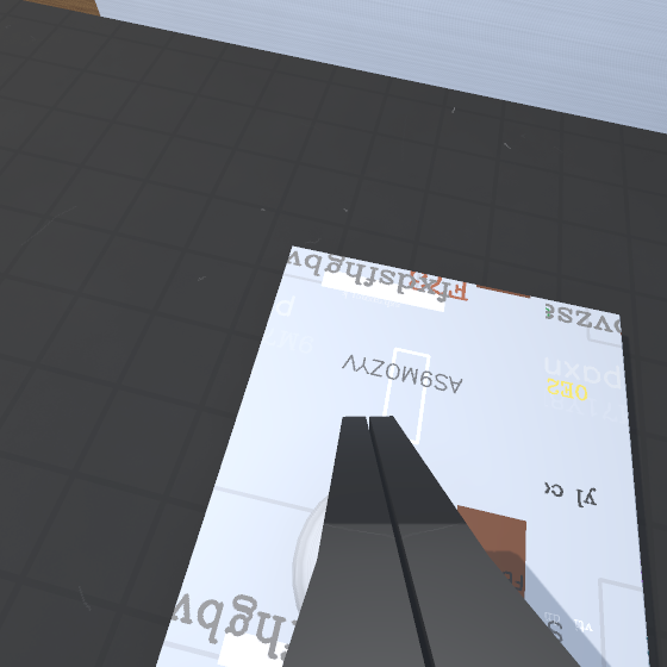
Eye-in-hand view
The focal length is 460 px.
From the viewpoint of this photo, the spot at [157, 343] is 9 in away.
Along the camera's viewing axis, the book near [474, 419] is 8 in out.
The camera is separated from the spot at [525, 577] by 7 in.
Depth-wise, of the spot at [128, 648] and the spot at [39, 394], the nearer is the spot at [128, 648].
